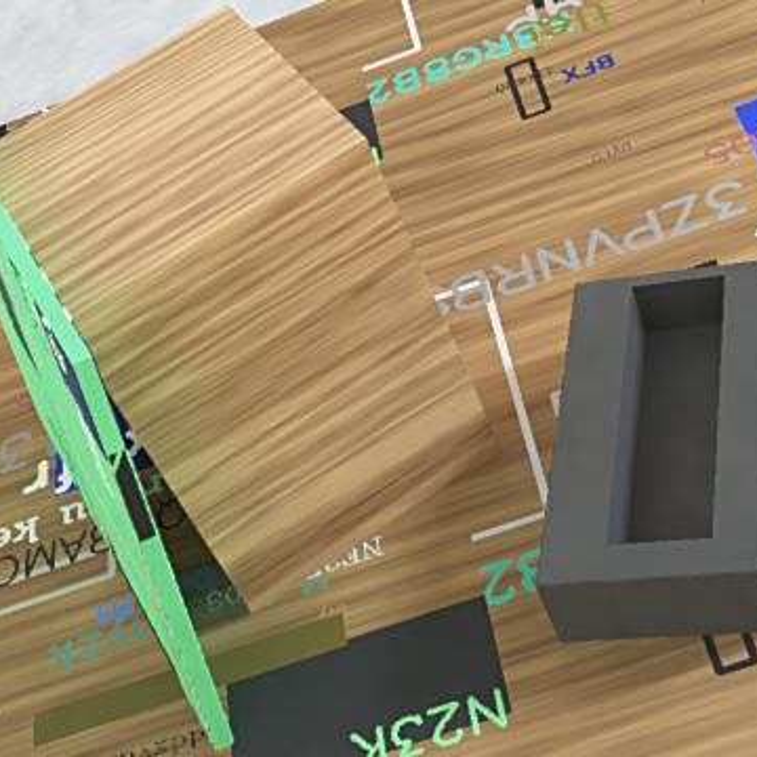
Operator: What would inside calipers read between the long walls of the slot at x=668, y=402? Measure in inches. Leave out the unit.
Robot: 1.1
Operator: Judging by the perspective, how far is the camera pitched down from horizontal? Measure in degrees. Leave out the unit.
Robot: 42
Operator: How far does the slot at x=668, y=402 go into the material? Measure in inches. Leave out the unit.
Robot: 0.8
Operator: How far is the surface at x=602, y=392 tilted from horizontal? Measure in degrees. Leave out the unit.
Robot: 0
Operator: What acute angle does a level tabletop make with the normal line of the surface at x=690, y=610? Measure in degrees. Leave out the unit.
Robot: 0
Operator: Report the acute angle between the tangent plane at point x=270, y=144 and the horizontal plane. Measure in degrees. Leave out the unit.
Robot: 0
